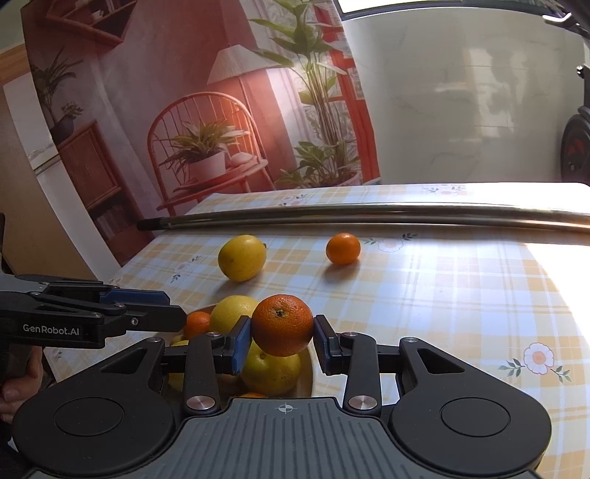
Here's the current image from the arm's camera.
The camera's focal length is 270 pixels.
lens-to-point x=198, y=34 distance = 0.71 metres.
point x=362, y=110 depth from viewpoint = 1.02 metres.
d(point x=464, y=337, point x=362, y=110) = 1.10 metres.
depth reading for point x=400, y=248 = 0.31 metres.
point x=464, y=337 distance to camera = 0.18 metres.
point x=398, y=115 → point x=400, y=248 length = 1.14 metres.
farther object (point x=55, y=302 | point x=387, y=58) = Point x=387, y=58.
